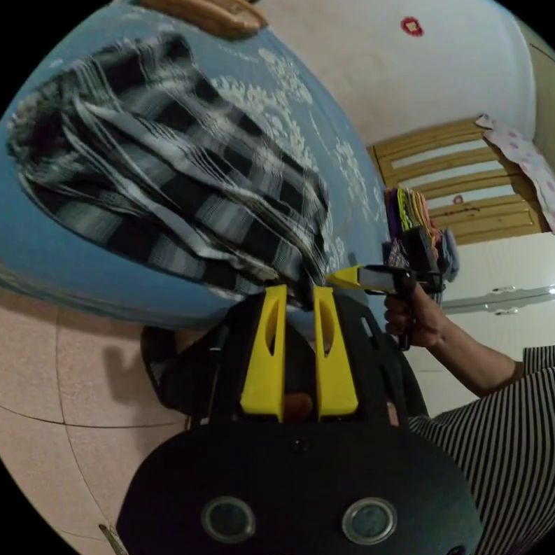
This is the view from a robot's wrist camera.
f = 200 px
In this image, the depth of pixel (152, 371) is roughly 0.57m.
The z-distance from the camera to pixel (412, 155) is 2.13m.
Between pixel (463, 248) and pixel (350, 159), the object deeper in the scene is pixel (463, 248).
